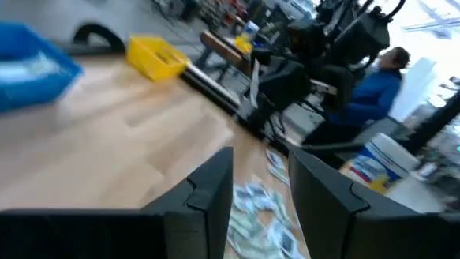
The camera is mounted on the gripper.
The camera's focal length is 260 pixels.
what's the forward distance to the blue bin at pixel (x=13, y=44) from the fingertips along the approach axis
Answer:
0.270 meters.
can u tell if the blue bin at pixel (x=13, y=44) is left or right of gripper
Answer:
Left.
